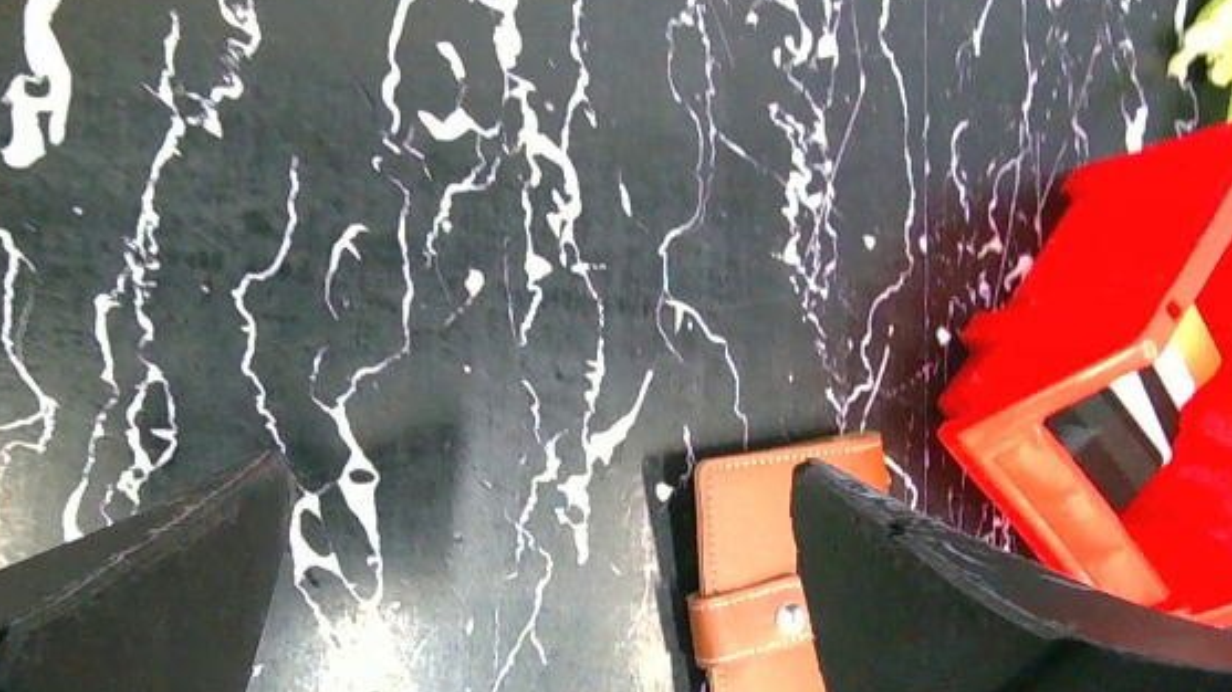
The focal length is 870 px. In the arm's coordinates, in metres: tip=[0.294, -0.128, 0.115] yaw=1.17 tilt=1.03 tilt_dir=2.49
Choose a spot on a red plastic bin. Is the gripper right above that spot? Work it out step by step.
Red plastic bin: pixel (1149, 246)
Going straight down, the gripper lands at: (394, 471)
Offset right in the picture ≈ 0.243 m
Offset up in the picture ≈ 0.080 m
Picture right, in the arm's axes = (cos(yaw), sin(yaw)) = (cos(1.17), sin(1.17)) = (0.390, 0.921)
Picture up, in the arm's axes = (-sin(yaw), cos(yaw)) = (-0.921, 0.390)
Move = offset right × picture right + offset up × picture up = 0.243 × (0.390, 0.921) + 0.080 × (-0.921, 0.390) = (0.021, 0.255) m
Goal = tip + move = (0.294, -0.128) + (0.021, 0.255) = (0.315, 0.127) m
Length of the move = √(0.021² + 0.255²) = 0.256 m
Lined up (within 0.02 m)? 0.256 ≥ 0.02, so no
